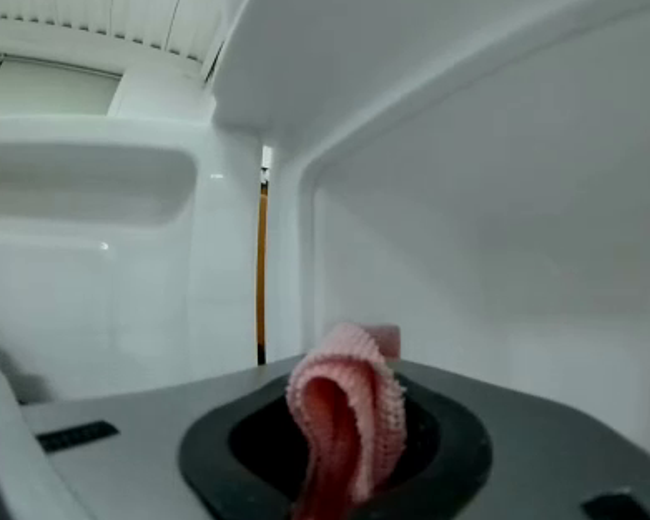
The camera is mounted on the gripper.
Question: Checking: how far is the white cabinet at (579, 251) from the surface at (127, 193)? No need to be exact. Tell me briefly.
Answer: 29 centimetres or so.

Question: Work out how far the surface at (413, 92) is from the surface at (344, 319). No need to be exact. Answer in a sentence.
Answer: That's roughly 10 centimetres.

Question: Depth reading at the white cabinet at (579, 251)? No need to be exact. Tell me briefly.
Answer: About 12 centimetres from the camera.

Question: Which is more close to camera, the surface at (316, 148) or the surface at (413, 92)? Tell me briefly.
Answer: Looks like the surface at (413, 92).

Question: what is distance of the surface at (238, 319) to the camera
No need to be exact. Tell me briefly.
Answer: Maybe 12 centimetres.

